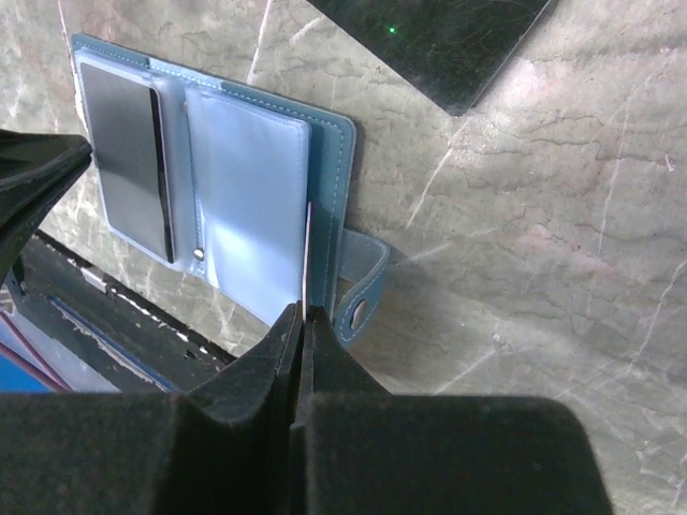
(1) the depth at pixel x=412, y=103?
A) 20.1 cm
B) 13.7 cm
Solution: B
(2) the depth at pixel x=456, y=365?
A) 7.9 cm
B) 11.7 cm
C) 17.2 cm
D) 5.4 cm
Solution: C
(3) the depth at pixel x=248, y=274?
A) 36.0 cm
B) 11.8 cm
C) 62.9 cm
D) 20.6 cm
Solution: D
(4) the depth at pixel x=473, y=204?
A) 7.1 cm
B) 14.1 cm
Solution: B
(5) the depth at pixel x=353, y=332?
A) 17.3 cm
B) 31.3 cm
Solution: A
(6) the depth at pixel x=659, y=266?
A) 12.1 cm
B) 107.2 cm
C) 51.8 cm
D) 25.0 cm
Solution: A
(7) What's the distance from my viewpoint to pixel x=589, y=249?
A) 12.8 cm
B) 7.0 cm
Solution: A
